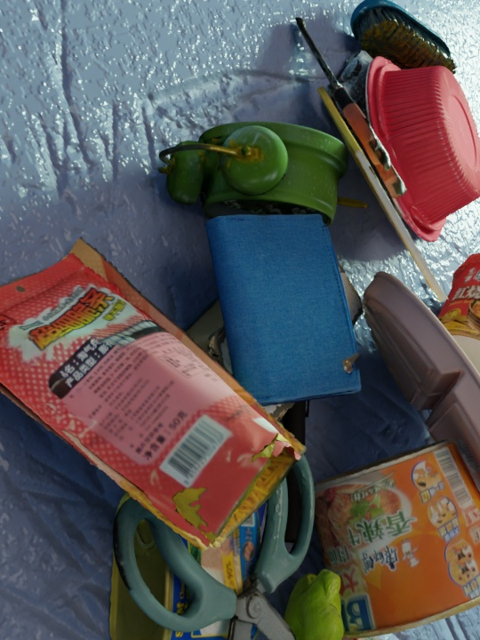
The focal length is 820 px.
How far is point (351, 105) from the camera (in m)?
0.708
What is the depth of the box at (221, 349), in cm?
63.2
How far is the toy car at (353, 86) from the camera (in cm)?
80.6
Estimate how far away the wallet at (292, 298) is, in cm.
57.1
